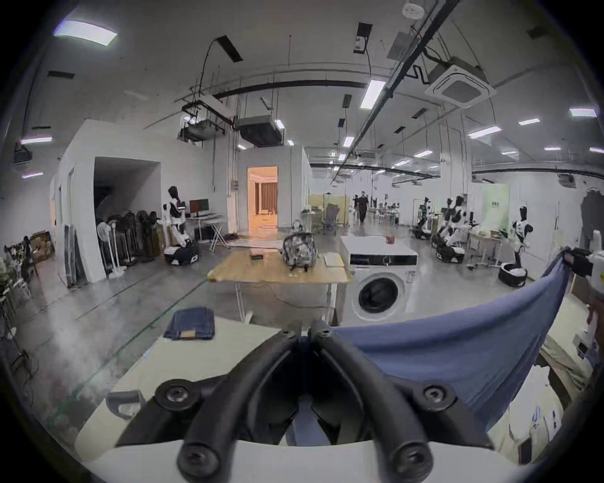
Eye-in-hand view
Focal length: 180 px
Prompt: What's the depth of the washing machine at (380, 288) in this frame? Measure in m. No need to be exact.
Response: 1.4 m

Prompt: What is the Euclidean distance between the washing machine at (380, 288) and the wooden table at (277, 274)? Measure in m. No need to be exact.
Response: 0.9 m

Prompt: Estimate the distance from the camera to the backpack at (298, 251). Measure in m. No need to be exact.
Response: 1.3 m

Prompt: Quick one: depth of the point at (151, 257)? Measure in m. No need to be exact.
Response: 3.3 m

